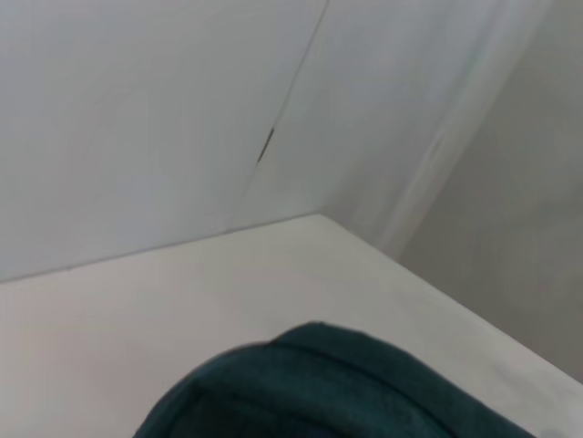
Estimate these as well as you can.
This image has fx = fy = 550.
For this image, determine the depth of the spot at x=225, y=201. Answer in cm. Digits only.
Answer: 62.3
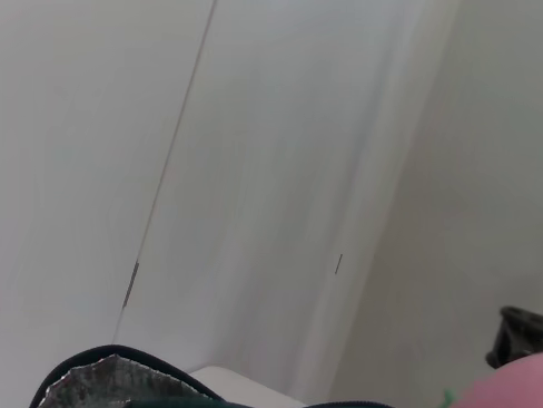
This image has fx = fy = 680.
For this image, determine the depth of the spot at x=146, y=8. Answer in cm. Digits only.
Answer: 50.0
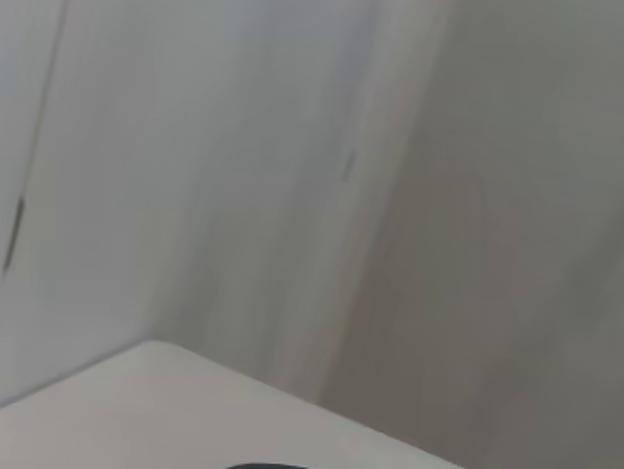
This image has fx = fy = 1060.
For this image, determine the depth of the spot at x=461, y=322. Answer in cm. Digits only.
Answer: 160.5
